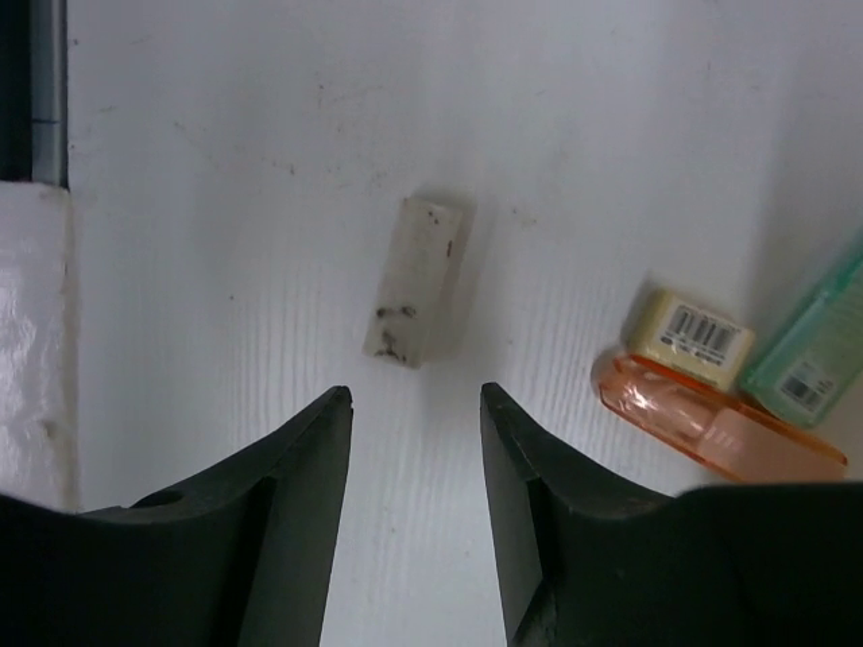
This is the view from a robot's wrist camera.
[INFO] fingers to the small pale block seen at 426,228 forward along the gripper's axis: 53 mm
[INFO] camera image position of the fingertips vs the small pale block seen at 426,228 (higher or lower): Lower
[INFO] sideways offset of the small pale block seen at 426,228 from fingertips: Right: 3 mm
